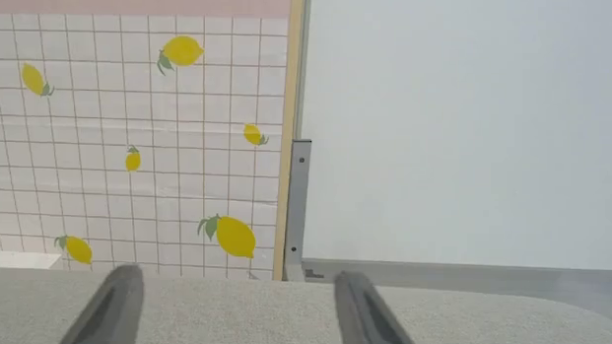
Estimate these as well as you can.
From where the picture was taken, the point at [582, 74] is about 1064 millimeters away.
The picture puts the point at [85, 111] at a depth of 874 millimeters.
The camera sees the point at [0, 331] at a depth of 336 millimeters.
The z-distance from the camera to the point at [610, 206] is 1149 millimeters.
Seen from the camera, of the point at [460, 3] and the point at [17, 107] the further one is the point at [460, 3].
